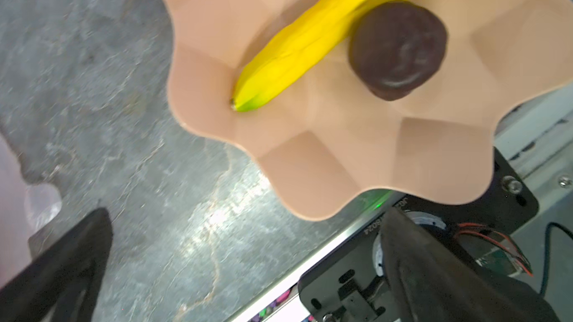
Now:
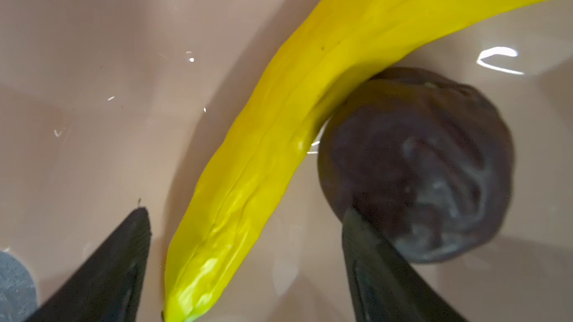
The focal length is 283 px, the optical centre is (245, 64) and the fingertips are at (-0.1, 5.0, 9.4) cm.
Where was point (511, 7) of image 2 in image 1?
out of view
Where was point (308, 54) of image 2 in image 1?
out of view
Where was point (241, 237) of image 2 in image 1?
[296, 64]
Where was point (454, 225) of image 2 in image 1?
[412, 66]
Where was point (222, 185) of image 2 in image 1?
[294, 32]
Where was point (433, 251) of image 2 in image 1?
[400, 81]
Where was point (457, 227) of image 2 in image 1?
[414, 67]
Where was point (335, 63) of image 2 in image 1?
out of view
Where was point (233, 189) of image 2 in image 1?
[300, 36]
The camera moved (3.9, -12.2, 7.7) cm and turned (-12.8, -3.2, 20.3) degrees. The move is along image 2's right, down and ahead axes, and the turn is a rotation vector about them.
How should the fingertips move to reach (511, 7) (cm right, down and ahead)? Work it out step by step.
Match in image 1: out of view, so can't triangulate
Depth ~ 7.6 cm
Right of the camera ~ 7.2 cm
Down from the camera ~ -1.4 cm
Offset = (right, down, depth) - fingertips = (7.2, -1.4, 7.6) - (-0.1, 5.0, 9.4) = (7.3, -6.4, -1.8) cm
Between the fingers? no
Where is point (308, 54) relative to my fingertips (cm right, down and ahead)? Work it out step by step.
Match in image 1: out of view, so can't triangulate
Depth ~ 9.7 cm
Right of the camera = (x - centre x) * depth / focal length = (308 - 245) * 9.7 / 283 = 2.2 cm
Down from the camera = (y - centre y) * depth / focal length = (54 - 64) * 9.7 / 283 = -0.3 cm
Offset = (right, down, depth) - fingertips = (2.2, -0.3, 9.7) - (-0.1, 5.0, 9.4) = (2.3, -5.3, 0.3) cm
Between the fingers? no
